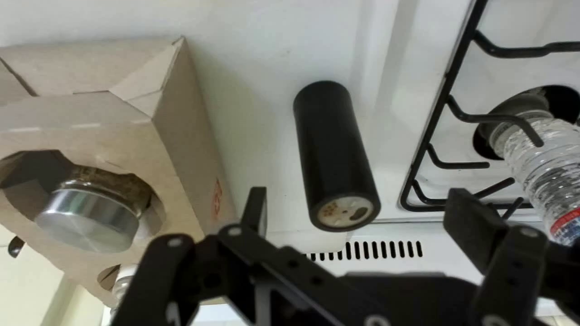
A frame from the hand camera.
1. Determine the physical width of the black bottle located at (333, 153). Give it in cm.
Probably around 3.6 cm.
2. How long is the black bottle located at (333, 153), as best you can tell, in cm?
I'd say 9.6 cm.
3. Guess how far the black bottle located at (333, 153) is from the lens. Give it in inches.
It's 7.0 in away.
